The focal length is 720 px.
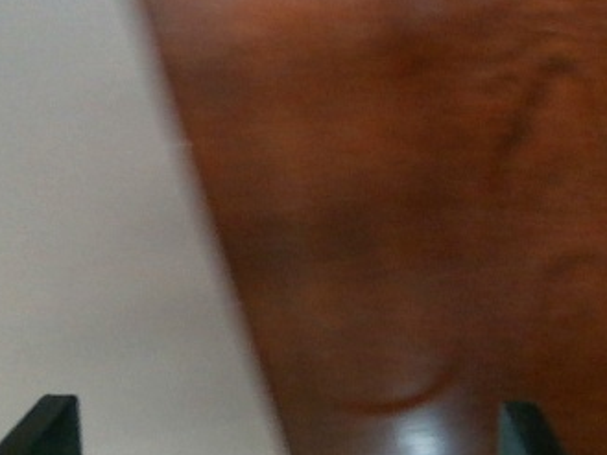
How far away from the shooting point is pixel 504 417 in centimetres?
15.0

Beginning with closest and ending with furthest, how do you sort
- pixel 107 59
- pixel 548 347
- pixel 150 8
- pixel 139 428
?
pixel 150 8, pixel 548 347, pixel 107 59, pixel 139 428

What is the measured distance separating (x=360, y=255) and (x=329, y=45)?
94 millimetres

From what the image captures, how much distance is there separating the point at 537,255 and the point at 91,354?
0.404 meters

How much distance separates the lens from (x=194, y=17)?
0.899ft

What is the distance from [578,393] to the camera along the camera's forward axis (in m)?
0.347

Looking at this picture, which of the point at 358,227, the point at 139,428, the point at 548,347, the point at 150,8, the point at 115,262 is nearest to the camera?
the point at 150,8

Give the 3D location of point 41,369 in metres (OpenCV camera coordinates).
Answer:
(-0.216, 0.116, 0.603)

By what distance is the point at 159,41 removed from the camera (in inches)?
10.97

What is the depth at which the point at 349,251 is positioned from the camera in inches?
12.47

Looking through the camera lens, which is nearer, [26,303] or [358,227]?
[358,227]

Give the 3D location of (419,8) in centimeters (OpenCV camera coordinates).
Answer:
(4.5, -8.5, 27.0)

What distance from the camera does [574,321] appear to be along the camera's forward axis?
330mm

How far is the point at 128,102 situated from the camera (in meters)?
0.503

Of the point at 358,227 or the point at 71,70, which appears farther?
the point at 71,70

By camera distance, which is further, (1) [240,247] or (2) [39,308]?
(2) [39,308]

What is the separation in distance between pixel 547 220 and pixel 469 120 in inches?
2.29

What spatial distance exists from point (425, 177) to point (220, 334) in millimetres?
325

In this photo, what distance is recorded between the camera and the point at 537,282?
321 mm

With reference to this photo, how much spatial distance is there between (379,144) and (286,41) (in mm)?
57

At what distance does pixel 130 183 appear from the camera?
1.737 feet

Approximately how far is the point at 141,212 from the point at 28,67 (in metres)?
0.131

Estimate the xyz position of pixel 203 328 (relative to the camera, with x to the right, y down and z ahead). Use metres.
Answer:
(-0.079, 0.080, 0.583)
